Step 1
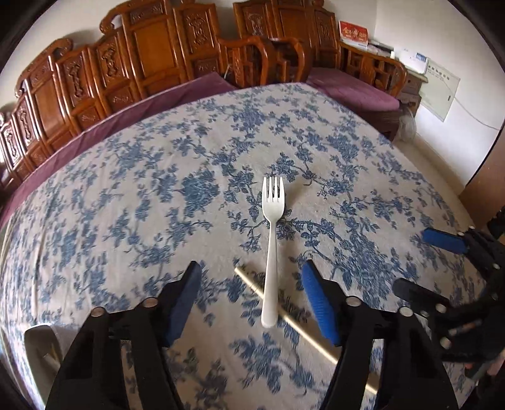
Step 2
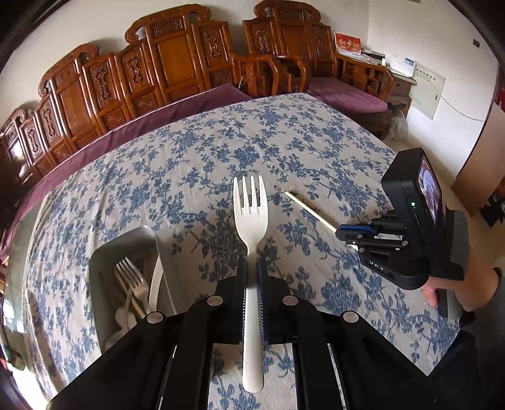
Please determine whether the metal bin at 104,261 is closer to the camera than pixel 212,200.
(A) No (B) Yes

B

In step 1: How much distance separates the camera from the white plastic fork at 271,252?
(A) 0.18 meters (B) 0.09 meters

A

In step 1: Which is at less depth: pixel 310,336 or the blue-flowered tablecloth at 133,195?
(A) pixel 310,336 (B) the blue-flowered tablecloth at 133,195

A

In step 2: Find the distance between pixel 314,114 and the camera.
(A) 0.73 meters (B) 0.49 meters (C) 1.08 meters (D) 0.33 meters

B

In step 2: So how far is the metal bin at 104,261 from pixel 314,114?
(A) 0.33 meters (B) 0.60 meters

B

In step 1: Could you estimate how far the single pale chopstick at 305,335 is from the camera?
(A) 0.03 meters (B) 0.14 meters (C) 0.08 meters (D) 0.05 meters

B

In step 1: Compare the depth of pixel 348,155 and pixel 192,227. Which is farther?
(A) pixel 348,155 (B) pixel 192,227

A

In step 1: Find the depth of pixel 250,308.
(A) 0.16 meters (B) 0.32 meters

A

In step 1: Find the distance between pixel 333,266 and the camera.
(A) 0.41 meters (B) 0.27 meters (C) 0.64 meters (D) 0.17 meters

D

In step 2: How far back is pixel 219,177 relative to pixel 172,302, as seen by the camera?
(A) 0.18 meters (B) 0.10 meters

A

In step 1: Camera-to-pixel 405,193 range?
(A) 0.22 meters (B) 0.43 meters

A

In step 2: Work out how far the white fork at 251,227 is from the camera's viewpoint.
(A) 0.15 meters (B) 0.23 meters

A

